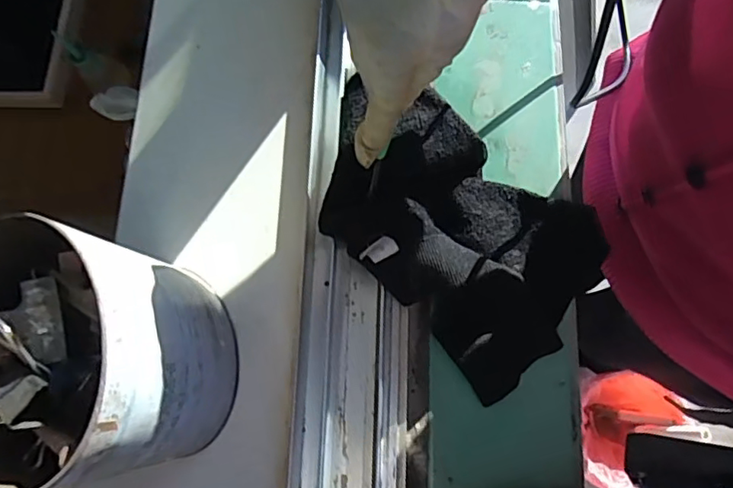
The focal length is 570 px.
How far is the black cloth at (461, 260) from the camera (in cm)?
39.3
